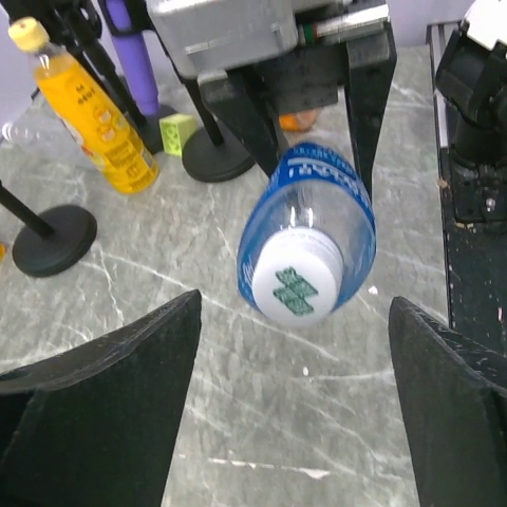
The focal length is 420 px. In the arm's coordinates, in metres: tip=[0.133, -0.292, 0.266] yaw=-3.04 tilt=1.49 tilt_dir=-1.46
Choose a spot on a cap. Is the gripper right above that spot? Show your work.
Cap: at (297, 279)
Where the gripper would land: (294, 305)
Offset right in the image ≈ 0.004 m
Offset up in the image ≈ 0.001 m
Image right, in the arm's axes = (cos(yaw), sin(yaw)) = (cos(-3.04), sin(-3.04)) = (-0.995, -0.101)
Image up, in the arm's axes = (-sin(yaw), cos(yaw)) = (0.101, -0.995)
Move = offset right × image right + offset up × image up = 0.004 × (-0.995, -0.101) + 0.001 × (0.101, -0.995) = (-0.004, -0.001) m
New position = tip + move = (0.133, -0.292) + (-0.004, -0.001) = (0.129, -0.293) m
Length of the move = √((-0.004)² + (-0.001)²) = 0.004 m
Lined up (within 0.02 m)? 0.004 < 0.02, so yes
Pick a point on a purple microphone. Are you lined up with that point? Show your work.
Purple microphone: at (128, 39)
Where the gripper would land: (294, 305)
Offset right in the image ≈ -0.199 m
Offset up in the image ≈ 0.351 m
Image right, in the arm's axes = (cos(yaw), sin(yaw)) = (cos(-3.04), sin(-3.04)) = (-0.995, -0.101)
Image up, in the arm's axes = (-sin(yaw), cos(yaw)) = (0.101, -0.995)
Move = offset right × image right + offset up × image up = -0.199 × (-0.995, -0.101) + 0.351 × (0.101, -0.995) = (0.233, -0.329) m
New position = tip + move = (0.133, -0.292) + (0.233, -0.329) = (0.366, -0.621) m
Length of the move = √(0.233² + (-0.329)²) = 0.403 m
Lined up (within 0.02 m)? 0.403 ≥ 0.02, so no
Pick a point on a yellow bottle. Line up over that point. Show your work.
Yellow bottle: at (76, 97)
Where the gripper would land: (294, 305)
Offset right in the image ≈ -0.276 m
Offset up in the image ≈ 0.325 m
Image right, in the arm's axes = (cos(yaw), sin(yaw)) = (cos(-3.04), sin(-3.04)) = (-0.995, -0.101)
Image up, in the arm's axes = (-sin(yaw), cos(yaw)) = (0.101, -0.995)
Move = offset right × image right + offset up × image up = -0.276 × (-0.995, -0.101) + 0.325 × (0.101, -0.995) = (0.307, -0.295) m
New position = tip + move = (0.133, -0.292) + (0.307, -0.295) = (0.440, -0.587) m
Length of the move = √(0.307² + (-0.295)²) = 0.426 m
Lined up before moving (within 0.02 m)? 0.426 ≥ 0.02, so no
